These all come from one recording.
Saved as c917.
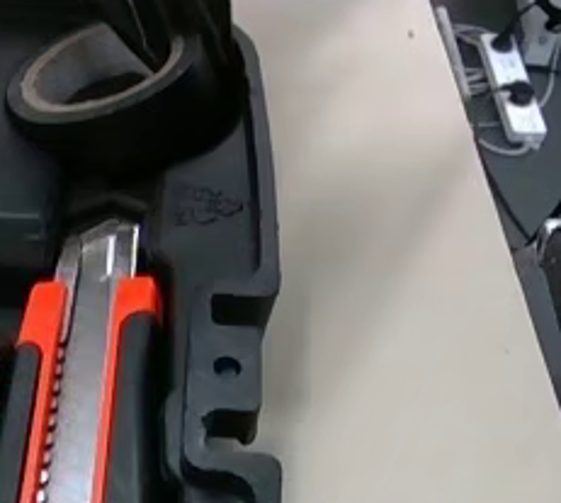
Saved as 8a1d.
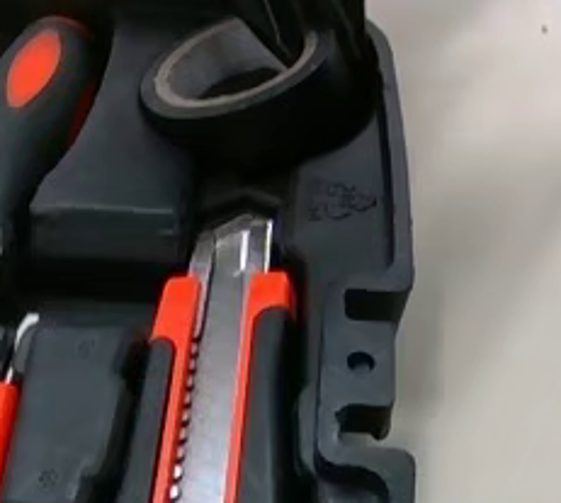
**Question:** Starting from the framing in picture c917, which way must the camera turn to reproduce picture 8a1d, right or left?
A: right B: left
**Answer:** B: left

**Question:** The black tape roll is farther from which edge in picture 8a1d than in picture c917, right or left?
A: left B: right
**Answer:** A: left

